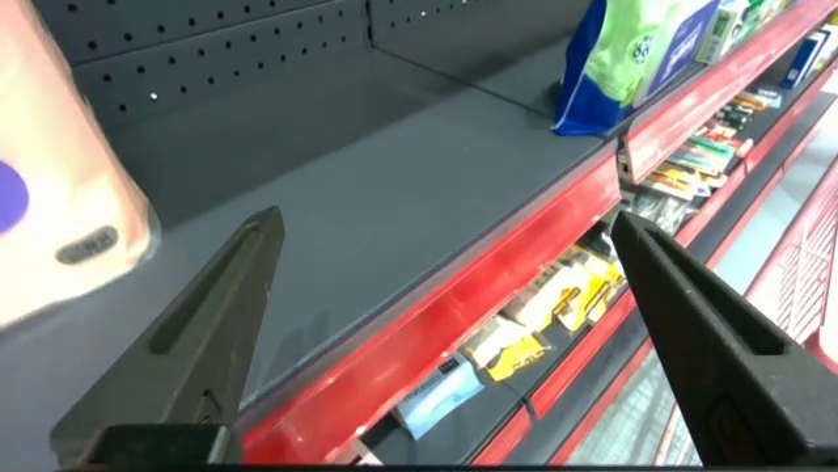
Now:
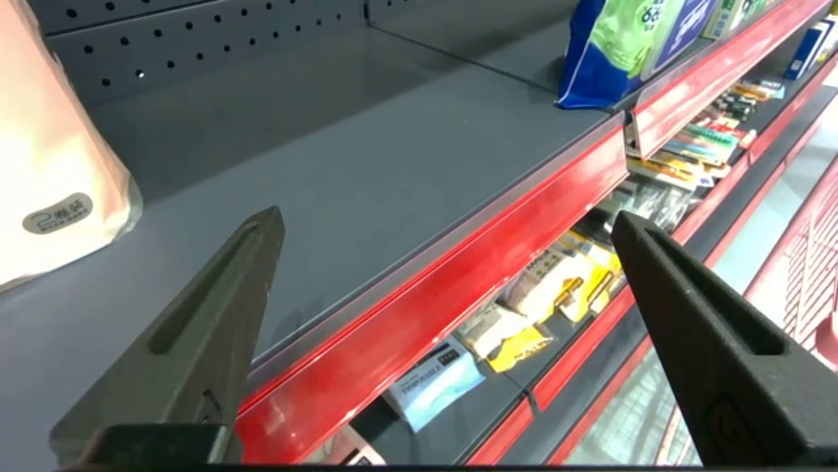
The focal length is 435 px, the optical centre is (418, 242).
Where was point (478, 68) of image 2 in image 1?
[478, 92]
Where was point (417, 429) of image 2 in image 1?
[417, 436]
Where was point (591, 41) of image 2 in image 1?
[585, 72]
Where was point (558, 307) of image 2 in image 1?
[556, 316]
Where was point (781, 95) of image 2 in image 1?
[777, 104]
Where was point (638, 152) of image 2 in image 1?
[630, 176]
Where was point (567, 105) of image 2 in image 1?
[563, 131]
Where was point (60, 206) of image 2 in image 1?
[89, 239]
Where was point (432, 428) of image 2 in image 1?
[433, 435]
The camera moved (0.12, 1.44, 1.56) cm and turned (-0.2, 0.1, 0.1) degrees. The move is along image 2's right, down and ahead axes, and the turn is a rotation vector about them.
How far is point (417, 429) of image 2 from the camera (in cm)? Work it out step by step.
Same point in image 1: (417, 436)
Lens distortion: small
Corrected for the turn = (417, 436) rotated by (0.2, -0.1, -0.1) degrees = (417, 434)
Disparity in y = 434 − 429 = 5 px, too small to triangulate
Depth by eye ≈ 56.8 cm
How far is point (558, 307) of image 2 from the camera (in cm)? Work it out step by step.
Same point in image 1: (556, 316)
Lens distortion: small
Corrected for the turn = (556, 316) rotated by (0.2, -0.1, -0.1) degrees = (555, 314)
Disparity in y = 314 − 307 = 7 px, too small to triangulate
Depth by eye ≈ 69.3 cm
